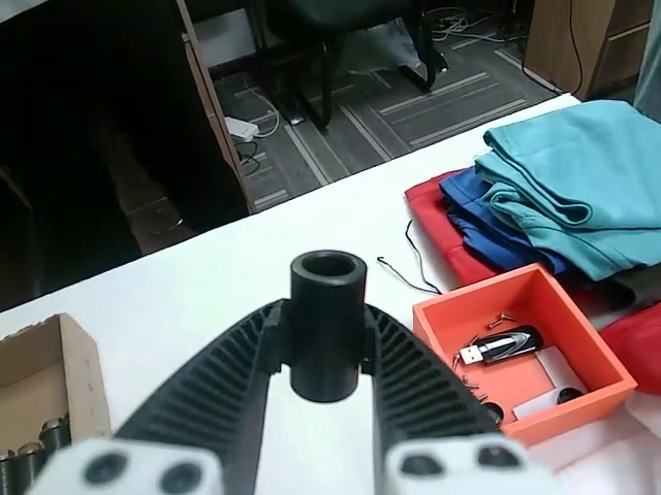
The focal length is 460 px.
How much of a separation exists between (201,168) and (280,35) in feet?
4.062

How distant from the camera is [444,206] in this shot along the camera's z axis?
0.450m

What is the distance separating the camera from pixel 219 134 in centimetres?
123.7

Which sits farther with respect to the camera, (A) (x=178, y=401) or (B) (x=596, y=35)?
(B) (x=596, y=35)

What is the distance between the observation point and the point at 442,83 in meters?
2.018

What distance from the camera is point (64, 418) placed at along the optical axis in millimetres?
359

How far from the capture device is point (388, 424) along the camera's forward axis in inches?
3.46

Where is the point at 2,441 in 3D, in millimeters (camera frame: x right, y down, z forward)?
(-264, 152, 361)

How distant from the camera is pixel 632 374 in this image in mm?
293

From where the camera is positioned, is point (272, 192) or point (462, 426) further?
point (272, 192)

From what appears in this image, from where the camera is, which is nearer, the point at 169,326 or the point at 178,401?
the point at 178,401

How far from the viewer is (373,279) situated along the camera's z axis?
416 millimetres

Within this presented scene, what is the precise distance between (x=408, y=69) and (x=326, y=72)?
0.540 m

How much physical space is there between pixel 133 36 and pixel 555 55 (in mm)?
1722

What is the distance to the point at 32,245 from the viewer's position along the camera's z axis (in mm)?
1717

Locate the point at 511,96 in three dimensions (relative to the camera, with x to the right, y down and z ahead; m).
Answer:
(0.697, -0.615, 1.898)

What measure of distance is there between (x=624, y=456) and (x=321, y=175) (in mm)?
1483
